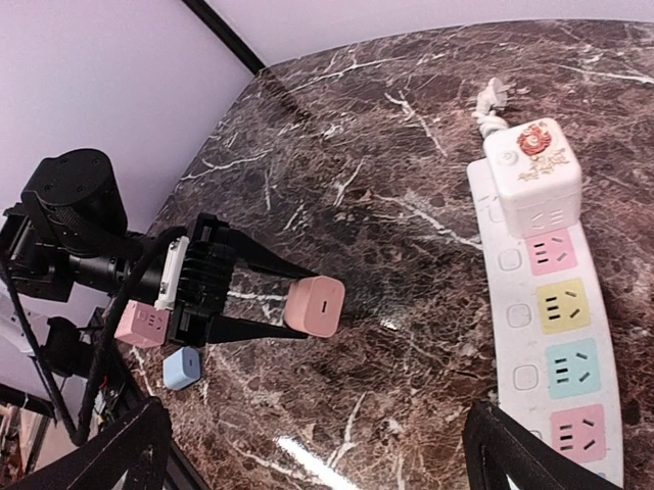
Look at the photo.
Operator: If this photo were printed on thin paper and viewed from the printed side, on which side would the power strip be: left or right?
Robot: right
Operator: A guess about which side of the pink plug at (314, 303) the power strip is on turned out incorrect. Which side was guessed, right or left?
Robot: left
